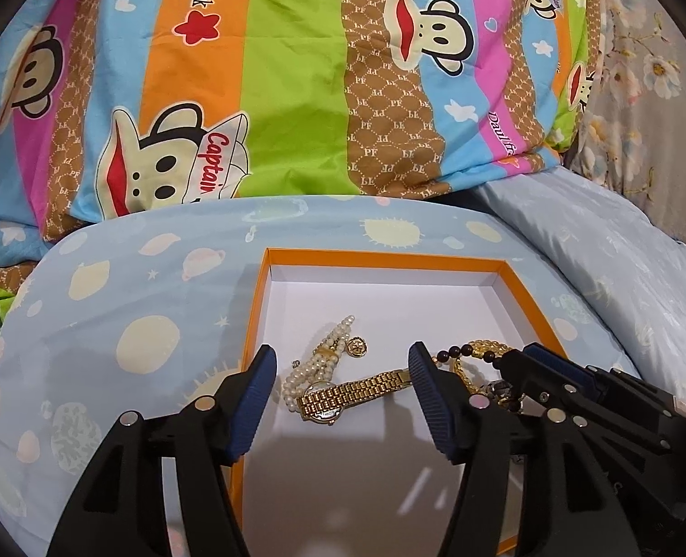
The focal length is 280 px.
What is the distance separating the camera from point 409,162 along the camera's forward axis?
352 millimetres

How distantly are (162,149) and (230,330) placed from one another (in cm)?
25.6

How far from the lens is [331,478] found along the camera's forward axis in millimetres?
113

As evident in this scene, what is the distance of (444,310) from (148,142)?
0.370 m

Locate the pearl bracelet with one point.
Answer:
(319, 359)

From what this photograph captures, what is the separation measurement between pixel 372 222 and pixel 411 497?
257mm

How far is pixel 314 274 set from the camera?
0.699 ft

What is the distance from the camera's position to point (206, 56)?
0.802 feet

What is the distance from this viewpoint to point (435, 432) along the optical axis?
77 millimetres

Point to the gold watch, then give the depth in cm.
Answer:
(340,394), 14.0 cm

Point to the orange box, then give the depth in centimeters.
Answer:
(386,258), 21.1 centimeters

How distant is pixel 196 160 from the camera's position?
290 millimetres

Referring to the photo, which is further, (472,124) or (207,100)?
(472,124)

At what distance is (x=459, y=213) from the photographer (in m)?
0.354

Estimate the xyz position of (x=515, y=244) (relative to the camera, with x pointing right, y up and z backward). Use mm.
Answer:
(230, 45, -319)

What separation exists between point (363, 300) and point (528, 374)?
12.9 centimetres

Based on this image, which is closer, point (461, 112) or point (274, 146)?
point (274, 146)

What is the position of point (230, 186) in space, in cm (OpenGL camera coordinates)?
(-13.5, 11.1, -30.3)

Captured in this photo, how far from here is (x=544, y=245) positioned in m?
0.294

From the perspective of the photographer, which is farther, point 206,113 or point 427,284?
point 206,113
